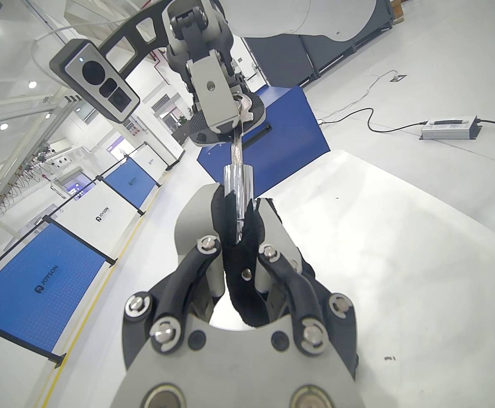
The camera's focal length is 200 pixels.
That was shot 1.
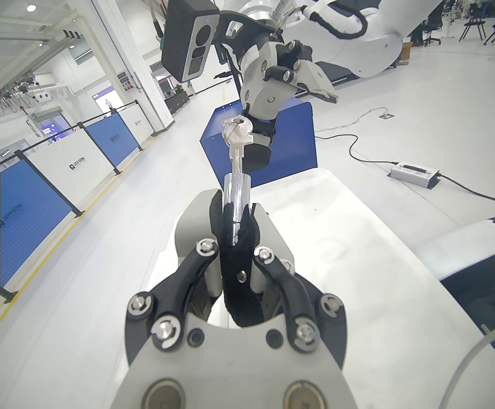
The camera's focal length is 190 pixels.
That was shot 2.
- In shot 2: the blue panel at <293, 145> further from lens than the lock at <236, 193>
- yes
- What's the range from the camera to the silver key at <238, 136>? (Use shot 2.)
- 0.14 metres
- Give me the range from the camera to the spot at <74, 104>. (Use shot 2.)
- 4.78 metres
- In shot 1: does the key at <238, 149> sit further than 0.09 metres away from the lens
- yes
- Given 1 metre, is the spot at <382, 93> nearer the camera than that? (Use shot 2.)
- no
